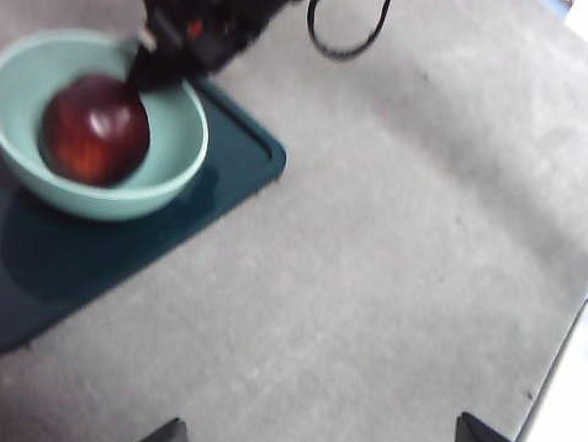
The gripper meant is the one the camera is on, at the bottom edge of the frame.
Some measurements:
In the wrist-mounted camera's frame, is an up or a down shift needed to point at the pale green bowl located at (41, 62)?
up
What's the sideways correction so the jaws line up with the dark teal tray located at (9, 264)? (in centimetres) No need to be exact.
18 to the left
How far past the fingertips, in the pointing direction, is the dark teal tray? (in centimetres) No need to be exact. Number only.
20
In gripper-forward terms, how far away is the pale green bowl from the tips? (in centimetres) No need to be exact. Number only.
26
